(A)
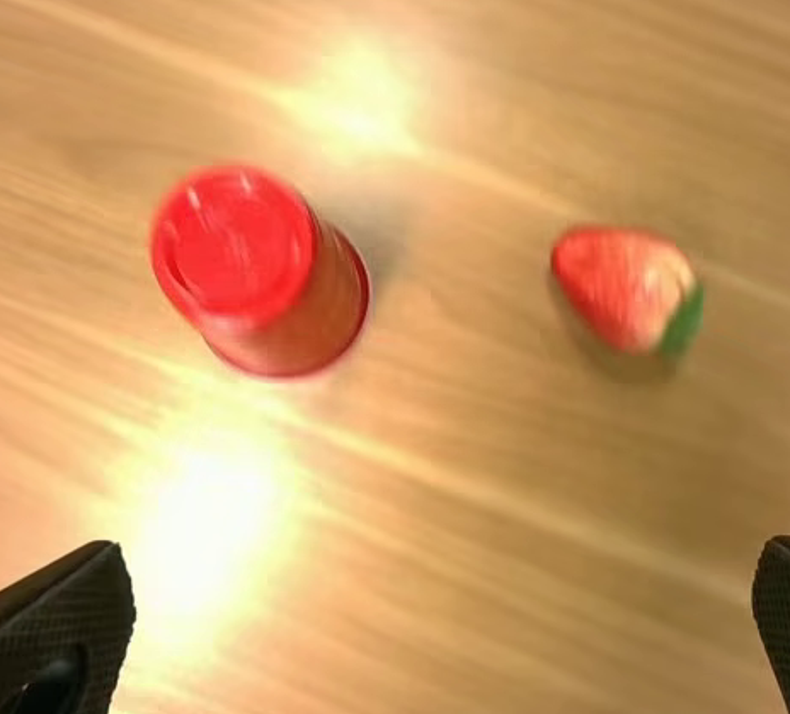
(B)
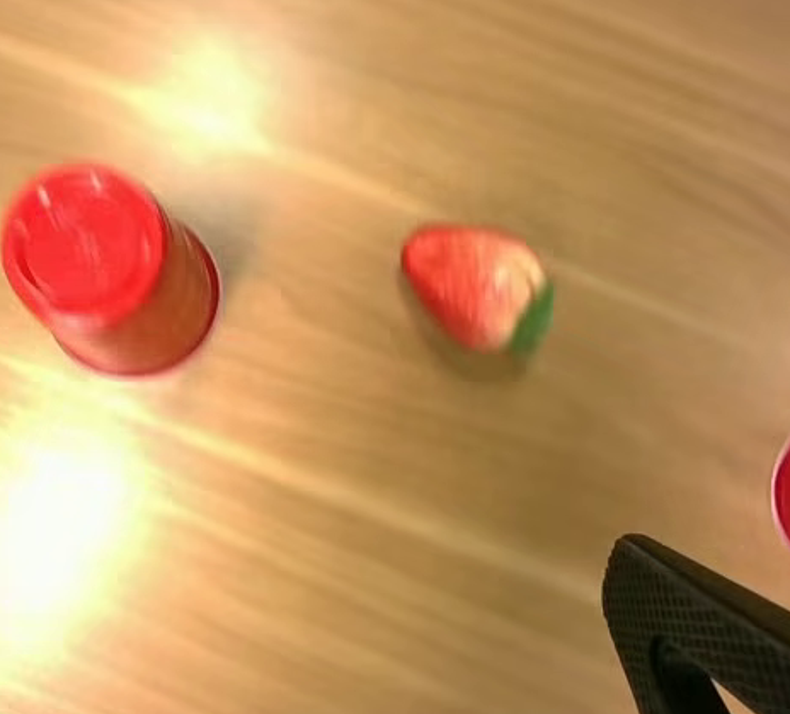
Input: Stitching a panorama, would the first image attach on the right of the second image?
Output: no
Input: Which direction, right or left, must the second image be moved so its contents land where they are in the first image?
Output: right
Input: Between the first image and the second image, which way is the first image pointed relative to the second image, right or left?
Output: left
